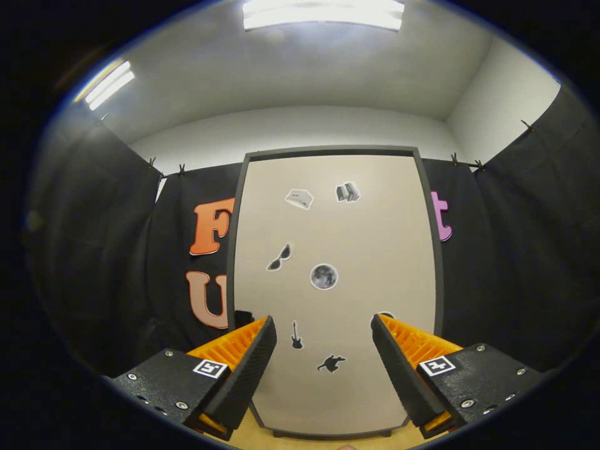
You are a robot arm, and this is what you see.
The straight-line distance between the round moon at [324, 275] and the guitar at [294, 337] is 135 millimetres.
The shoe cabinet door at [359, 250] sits 325 millimetres from the camera.
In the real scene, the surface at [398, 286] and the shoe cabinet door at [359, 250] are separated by 96 millimetres, point to point.
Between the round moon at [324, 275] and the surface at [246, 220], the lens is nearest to the round moon at [324, 275].
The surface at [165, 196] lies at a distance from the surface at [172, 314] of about 787 millimetres.
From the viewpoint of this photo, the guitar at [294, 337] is 296 millimetres away.
